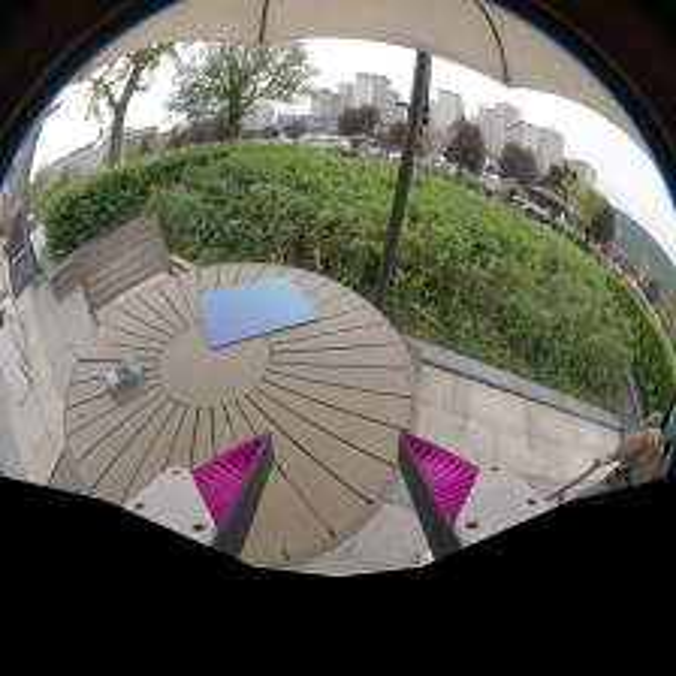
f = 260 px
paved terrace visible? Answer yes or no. Yes
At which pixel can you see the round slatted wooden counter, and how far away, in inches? (303,408), 17 inches
